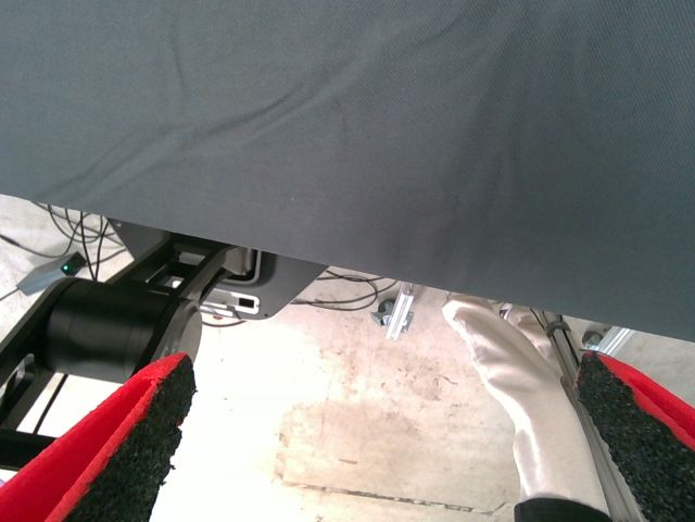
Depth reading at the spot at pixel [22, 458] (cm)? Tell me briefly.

About 32.0cm from the camera.

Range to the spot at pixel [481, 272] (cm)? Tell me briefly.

It's 24.7cm away.

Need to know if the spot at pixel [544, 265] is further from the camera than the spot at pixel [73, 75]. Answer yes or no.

yes

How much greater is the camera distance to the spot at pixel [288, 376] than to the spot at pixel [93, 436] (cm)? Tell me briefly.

About 156.6cm.

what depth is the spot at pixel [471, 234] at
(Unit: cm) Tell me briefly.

Roughly 23.2cm from the viewpoint.

